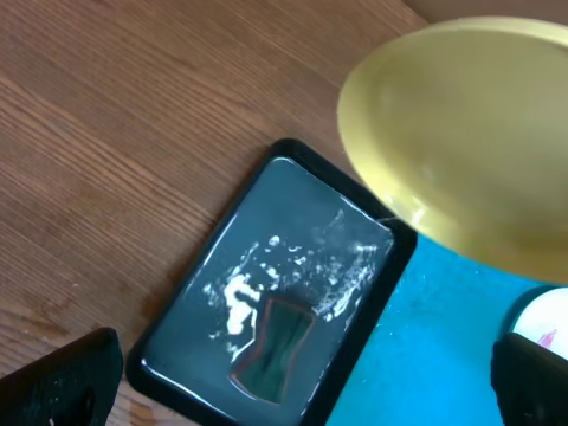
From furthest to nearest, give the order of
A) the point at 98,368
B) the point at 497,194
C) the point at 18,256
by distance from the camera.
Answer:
1. the point at 18,256
2. the point at 497,194
3. the point at 98,368

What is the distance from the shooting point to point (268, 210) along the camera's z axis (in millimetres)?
409

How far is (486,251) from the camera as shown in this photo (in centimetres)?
25.7

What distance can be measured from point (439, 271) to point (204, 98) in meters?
0.333

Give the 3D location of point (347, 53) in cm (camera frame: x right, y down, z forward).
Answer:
(7.8, -19.5, 46.7)

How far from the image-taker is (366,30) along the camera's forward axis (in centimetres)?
47.9

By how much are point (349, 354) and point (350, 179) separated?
186mm

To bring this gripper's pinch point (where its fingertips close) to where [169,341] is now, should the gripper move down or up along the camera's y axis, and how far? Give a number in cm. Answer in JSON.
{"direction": "down", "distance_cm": 8.7}

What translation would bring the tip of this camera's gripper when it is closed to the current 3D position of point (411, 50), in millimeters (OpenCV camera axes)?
(57, -113, 88)

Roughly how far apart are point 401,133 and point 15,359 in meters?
0.367

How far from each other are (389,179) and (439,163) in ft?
0.121

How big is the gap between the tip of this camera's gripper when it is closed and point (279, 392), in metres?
0.323

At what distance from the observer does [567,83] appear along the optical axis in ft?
0.498

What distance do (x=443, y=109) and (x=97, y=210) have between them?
318 mm

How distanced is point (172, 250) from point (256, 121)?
164 millimetres

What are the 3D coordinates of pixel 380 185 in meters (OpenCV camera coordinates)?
(0.069, -0.020, 0.269)

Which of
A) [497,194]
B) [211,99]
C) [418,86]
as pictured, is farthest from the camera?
[211,99]

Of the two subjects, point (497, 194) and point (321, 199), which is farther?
point (321, 199)

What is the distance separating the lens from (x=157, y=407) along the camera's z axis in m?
0.360

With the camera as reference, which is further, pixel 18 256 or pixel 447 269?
pixel 447 269

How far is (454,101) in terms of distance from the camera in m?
0.198

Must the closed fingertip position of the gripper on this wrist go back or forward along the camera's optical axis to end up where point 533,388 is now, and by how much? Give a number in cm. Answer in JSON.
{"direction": "back", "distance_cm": 1.9}

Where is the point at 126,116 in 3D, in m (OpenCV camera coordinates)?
(-0.158, -0.097, 0.395)

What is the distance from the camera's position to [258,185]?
0.410 meters

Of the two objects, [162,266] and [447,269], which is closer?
[162,266]

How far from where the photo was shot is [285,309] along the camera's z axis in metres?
0.397

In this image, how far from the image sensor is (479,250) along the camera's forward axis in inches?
10.24
